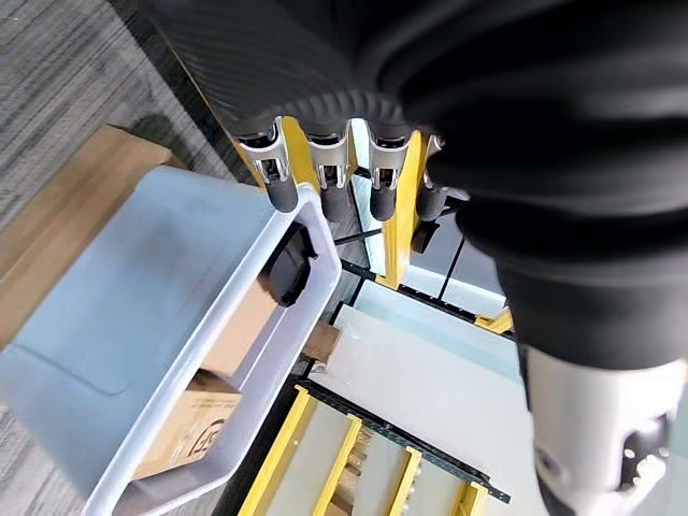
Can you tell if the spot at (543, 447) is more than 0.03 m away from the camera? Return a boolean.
True
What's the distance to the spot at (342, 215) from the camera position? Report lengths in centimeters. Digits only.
19.7
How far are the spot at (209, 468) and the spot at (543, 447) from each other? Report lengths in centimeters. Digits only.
66.3
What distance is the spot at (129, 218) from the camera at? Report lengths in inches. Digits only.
18.0
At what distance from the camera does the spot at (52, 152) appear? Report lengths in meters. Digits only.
0.533
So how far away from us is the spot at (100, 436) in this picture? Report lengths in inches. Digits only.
13.5
